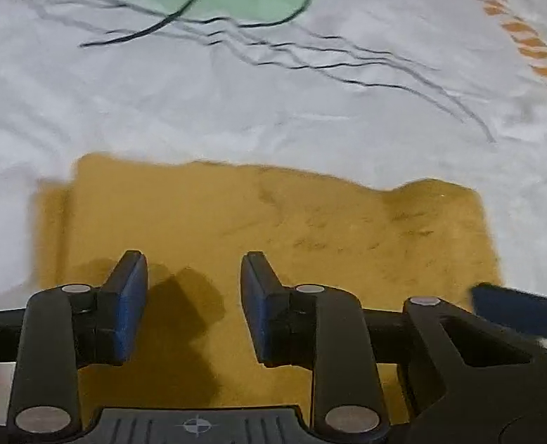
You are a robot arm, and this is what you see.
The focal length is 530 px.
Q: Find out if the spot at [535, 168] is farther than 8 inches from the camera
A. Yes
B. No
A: A
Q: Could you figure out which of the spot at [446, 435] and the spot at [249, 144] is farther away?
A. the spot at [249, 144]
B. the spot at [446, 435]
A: A
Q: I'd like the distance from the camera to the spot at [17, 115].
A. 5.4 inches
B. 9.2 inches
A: B
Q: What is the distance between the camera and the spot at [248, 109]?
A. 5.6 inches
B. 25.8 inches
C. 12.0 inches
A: C
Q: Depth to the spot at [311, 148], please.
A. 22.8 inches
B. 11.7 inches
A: B
